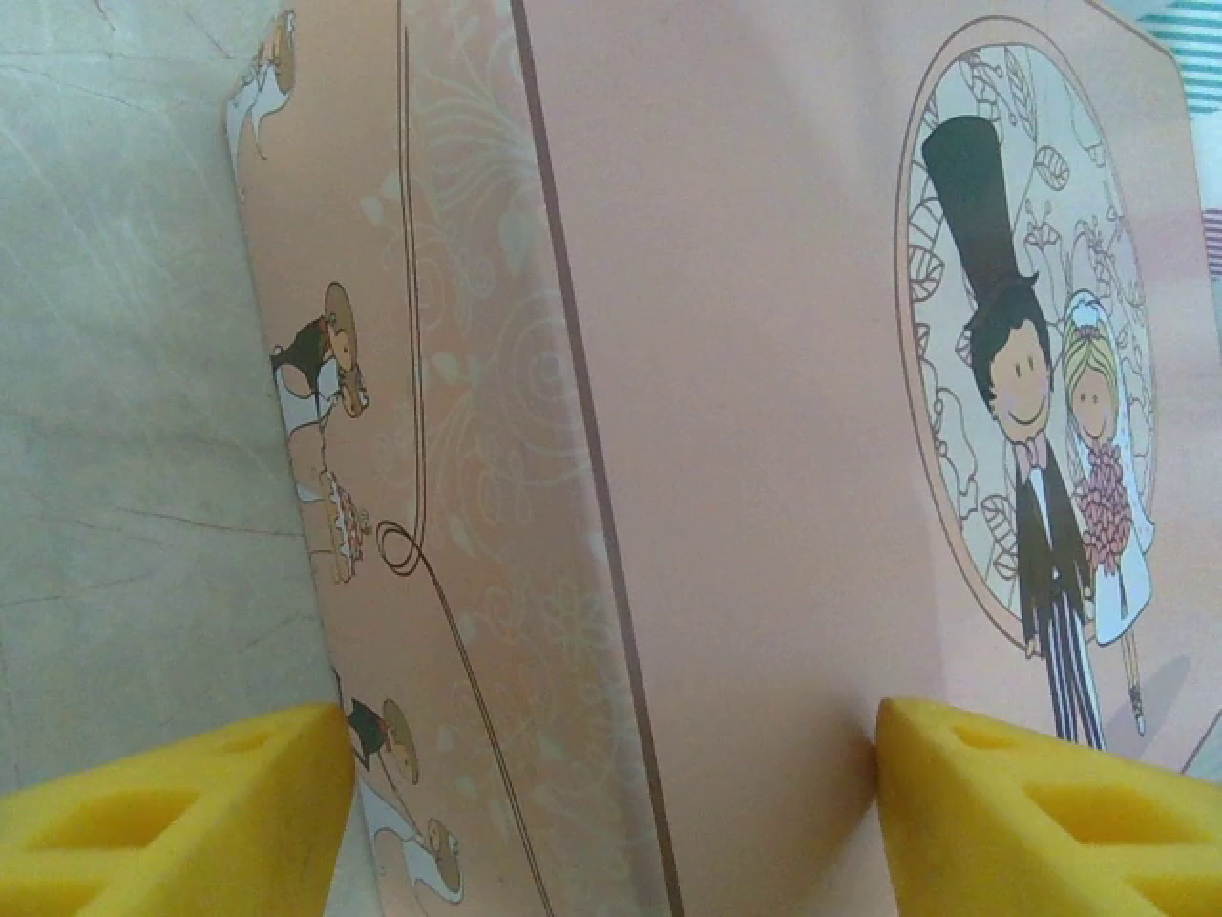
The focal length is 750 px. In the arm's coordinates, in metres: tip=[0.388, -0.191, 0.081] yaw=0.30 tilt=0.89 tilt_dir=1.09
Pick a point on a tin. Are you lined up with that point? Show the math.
Tin: pixel (762, 383)
Going straight down, the gripper lands at: (606, 744)
Offset right in the picture ≈ 0.004 m
Offset up in the picture ≈ 0.042 m
Picture right, in the arm's axes = (cos(yaw), sin(yaw)) = (cos(0.30), sin(0.30)) = (0.955, 0.296)
Picture up, in the arm's axes = (-sin(yaw), cos(yaw)) = (-0.296, 0.955)
Move = offset right × picture right + offset up × picture up = 0.004 × (0.955, 0.296) + 0.042 × (-0.296, 0.955) = (-0.009, 0.041) m
New position = tip + move = (0.388, -0.191) + (-0.009, 0.041) = (0.379, -0.150) m
Length of the move = √((-0.009)² + 0.041²) = 0.042 m
Lined up (within 0.02 m)? 0.042 ≥ 0.02, so no
